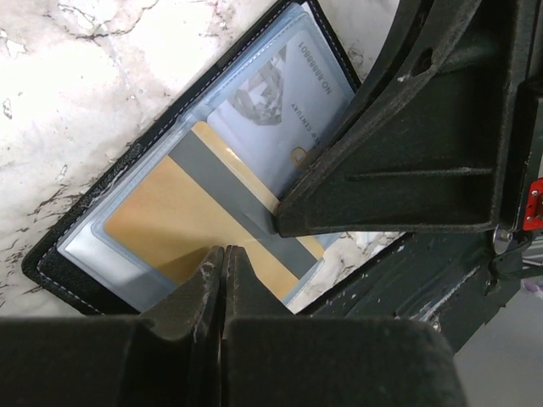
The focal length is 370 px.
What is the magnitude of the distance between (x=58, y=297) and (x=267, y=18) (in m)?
0.137

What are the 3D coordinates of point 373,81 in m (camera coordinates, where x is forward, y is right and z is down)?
(0.142, 0.038, -0.046)

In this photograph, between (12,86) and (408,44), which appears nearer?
(12,86)

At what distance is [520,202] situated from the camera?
12.5 centimetres

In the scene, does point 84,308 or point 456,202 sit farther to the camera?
point 456,202

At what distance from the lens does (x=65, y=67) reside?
114 millimetres

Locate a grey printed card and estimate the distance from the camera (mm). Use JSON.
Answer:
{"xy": [281, 93], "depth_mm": 161}

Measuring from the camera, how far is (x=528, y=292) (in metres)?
0.369

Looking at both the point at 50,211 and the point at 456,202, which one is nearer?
the point at 50,211

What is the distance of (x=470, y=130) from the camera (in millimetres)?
131

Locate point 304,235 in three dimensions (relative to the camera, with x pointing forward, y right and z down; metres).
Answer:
(0.154, 0.013, 0.013)

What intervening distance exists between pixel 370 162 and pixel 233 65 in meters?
0.067

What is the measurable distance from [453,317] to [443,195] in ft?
0.602

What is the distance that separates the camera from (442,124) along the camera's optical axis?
0.130 m

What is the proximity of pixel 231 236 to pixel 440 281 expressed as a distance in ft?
0.615

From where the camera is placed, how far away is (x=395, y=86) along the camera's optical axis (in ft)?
0.413

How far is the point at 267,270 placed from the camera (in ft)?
0.548

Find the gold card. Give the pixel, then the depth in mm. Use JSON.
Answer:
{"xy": [162, 212], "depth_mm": 136}

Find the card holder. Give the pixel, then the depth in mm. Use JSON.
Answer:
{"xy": [52, 271], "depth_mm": 118}

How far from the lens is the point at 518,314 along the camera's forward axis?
0.365 m
